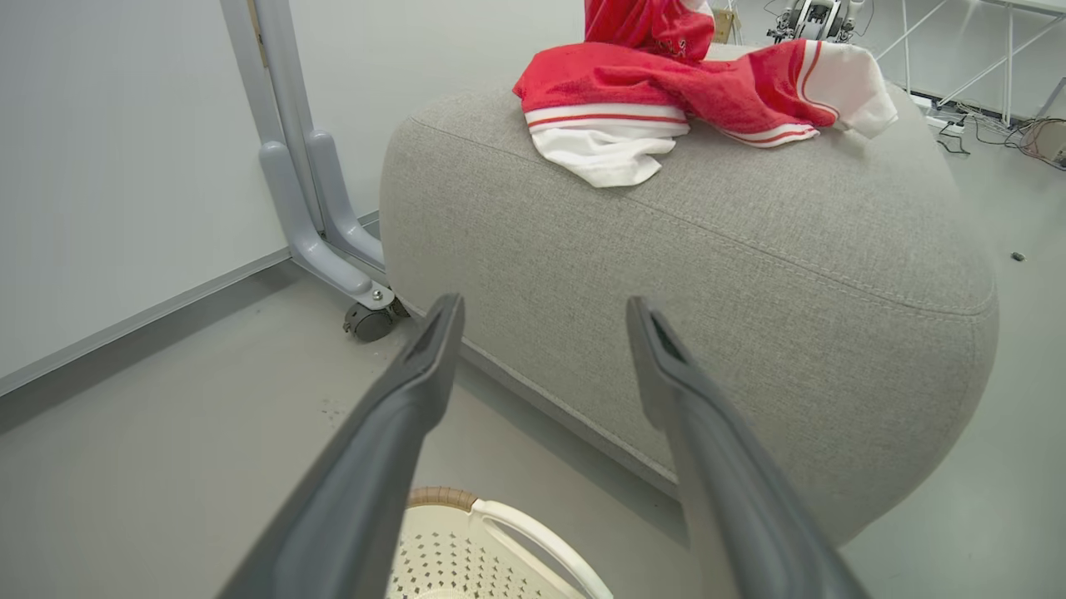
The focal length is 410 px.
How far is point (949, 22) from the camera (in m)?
2.212
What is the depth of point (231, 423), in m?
0.462
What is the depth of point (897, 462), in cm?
24.9
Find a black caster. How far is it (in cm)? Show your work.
Position in the image: (368, 323)
Opposite edges: (345, 320), (391, 327)
Size in pixels = √((391 − 345)² + (327 − 320)²) = 47 px
True size ≈ 6.2 cm
Depth = focal length × true size ÷ size in pixels = 410 × 6.2 ÷ 47 = 54.1 cm
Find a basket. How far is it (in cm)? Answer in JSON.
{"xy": [460, 560], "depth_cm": 31.1}
